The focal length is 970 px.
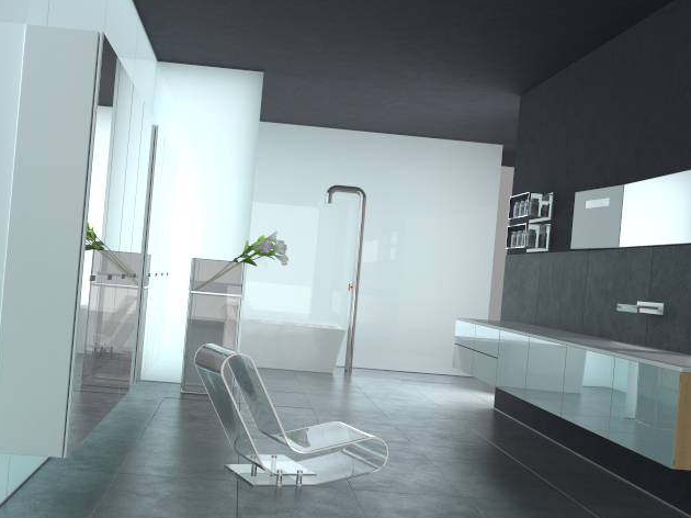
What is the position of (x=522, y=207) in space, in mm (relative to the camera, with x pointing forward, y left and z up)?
(10642, -1920, 552)

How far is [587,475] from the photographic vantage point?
7.84m

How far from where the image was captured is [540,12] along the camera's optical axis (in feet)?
27.3

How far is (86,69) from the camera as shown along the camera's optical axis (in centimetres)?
500

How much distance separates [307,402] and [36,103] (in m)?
6.41

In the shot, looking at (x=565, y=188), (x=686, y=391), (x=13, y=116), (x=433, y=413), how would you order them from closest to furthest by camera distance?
1. (x=13, y=116)
2. (x=686, y=391)
3. (x=565, y=188)
4. (x=433, y=413)

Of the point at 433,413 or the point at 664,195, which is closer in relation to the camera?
the point at 664,195

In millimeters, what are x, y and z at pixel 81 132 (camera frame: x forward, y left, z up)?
(4999, 1365, 655)

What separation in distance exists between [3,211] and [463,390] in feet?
31.6

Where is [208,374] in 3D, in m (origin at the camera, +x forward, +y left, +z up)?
(6.53, 0.92, -0.78)

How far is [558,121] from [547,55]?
825 mm

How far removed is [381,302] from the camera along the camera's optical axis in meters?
15.6

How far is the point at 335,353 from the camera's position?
1428 cm

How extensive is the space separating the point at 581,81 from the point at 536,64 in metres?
0.65

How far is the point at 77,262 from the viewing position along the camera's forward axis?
4990mm

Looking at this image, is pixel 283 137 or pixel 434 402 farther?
pixel 283 137

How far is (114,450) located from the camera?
709 cm

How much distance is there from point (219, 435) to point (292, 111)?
7.14m

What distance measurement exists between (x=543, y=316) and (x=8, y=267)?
21.2ft

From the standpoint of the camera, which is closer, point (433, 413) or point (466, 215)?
point (433, 413)

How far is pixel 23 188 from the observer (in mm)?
4963

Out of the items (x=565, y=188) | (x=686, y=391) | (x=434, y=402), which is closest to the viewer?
(x=686, y=391)

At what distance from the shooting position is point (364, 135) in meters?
15.6
